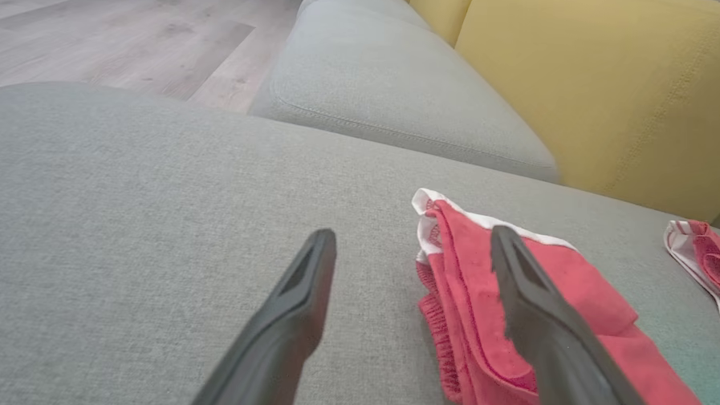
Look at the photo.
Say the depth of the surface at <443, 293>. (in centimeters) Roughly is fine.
20 centimeters
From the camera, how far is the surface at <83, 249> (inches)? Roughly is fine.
9 inches
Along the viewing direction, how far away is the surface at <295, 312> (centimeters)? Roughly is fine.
8 centimeters
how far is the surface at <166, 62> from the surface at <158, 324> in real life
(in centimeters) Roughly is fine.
153 centimeters
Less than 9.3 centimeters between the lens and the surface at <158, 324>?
nope
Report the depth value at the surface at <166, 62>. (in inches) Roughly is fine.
59 inches
